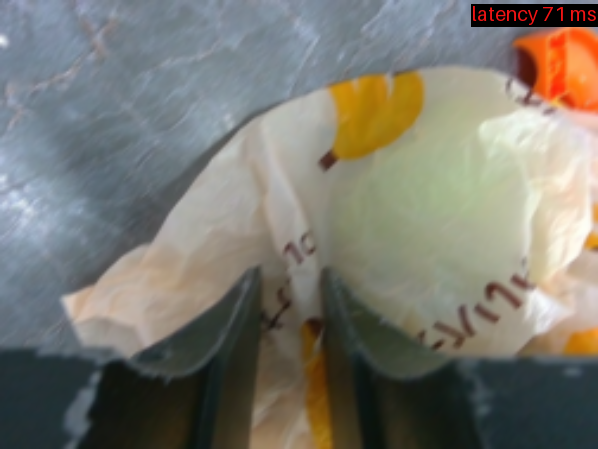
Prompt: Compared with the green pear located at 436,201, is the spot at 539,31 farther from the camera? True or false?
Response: True

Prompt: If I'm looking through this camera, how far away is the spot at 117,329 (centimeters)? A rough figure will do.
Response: Approx. 14 cm

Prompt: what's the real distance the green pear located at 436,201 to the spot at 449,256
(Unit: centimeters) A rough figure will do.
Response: Approx. 2 cm

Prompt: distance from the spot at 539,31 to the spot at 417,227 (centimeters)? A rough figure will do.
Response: Approx. 15 cm

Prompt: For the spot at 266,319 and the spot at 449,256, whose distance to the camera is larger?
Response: The spot at 266,319

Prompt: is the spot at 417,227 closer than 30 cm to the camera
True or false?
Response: True

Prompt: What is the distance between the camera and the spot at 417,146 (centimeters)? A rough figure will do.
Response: Approx. 13 cm

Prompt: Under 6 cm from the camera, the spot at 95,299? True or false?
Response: False

